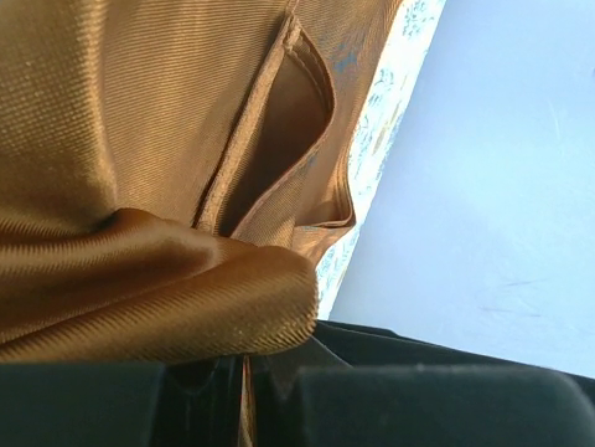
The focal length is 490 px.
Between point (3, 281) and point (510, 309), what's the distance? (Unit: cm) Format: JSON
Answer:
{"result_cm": 63.6}
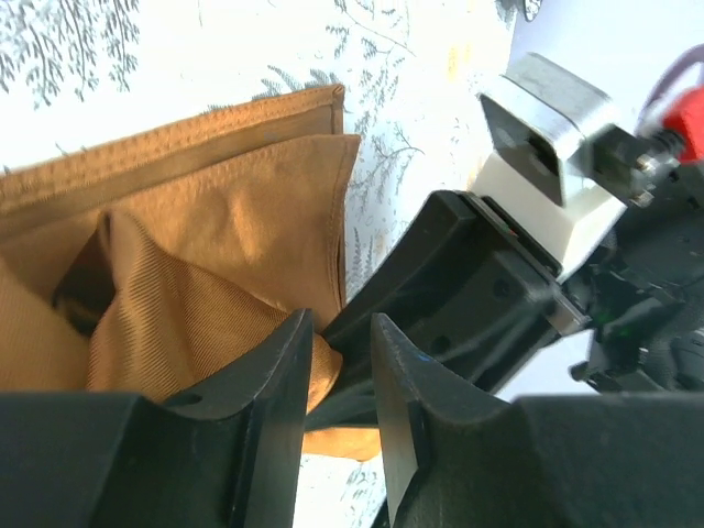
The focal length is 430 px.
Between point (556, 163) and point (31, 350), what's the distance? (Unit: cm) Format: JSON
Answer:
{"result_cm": 16.2}
